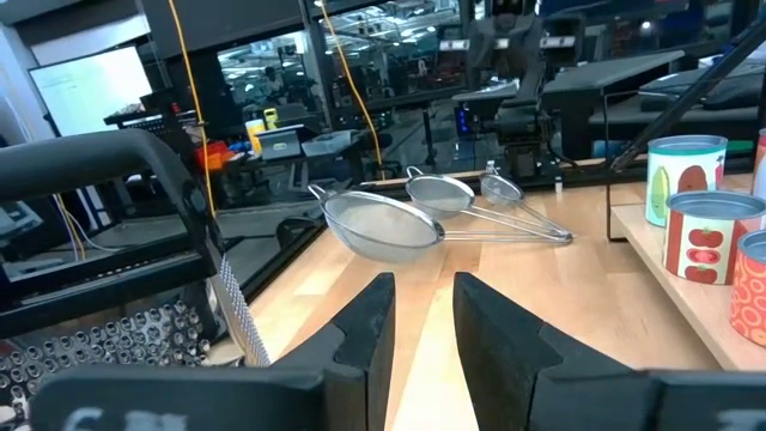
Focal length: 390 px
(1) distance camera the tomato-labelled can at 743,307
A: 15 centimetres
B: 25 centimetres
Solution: B
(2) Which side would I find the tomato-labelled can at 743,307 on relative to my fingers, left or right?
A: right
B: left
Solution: A
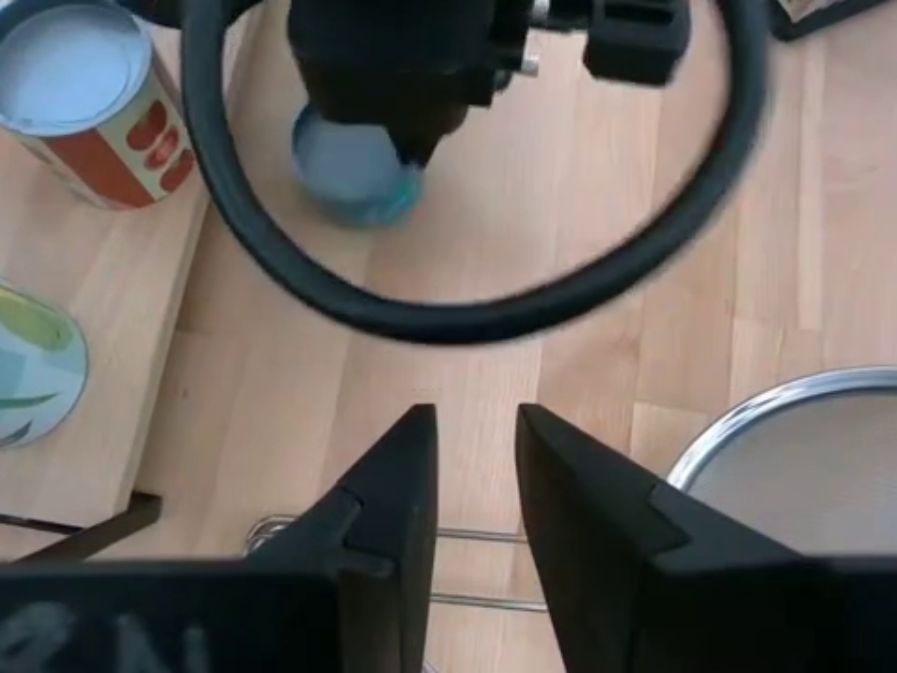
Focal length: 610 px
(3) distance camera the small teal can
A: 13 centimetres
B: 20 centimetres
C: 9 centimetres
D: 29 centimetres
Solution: D
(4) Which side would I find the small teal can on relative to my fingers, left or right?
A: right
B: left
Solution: B
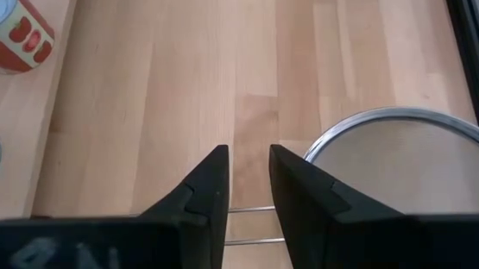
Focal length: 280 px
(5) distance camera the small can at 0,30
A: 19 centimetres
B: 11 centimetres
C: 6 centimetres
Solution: A
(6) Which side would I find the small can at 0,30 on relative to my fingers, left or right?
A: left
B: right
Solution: A
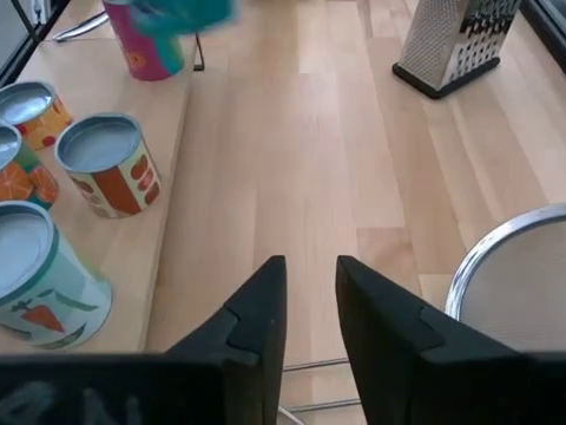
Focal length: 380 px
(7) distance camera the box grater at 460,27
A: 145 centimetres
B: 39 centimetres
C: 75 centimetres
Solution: B
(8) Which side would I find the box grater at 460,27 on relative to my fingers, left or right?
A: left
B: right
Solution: B
